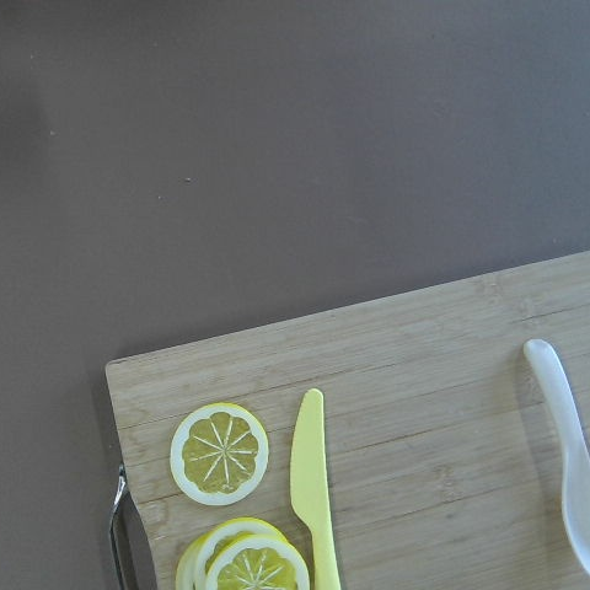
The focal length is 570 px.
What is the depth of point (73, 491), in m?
0.340
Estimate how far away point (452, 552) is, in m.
0.344
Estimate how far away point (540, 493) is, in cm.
35.3
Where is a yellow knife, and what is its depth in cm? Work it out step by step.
Pixel: (307, 460)
Edges: (290, 492), (327, 489)
Span in the image = sqrt((327 - 290)^2 + (492 - 489)^2) = 37 px
Physical span: about 2.2 cm
Depth = focal length * physical span / span in the image = 570 * 2.2 / 37 = 33.9 cm
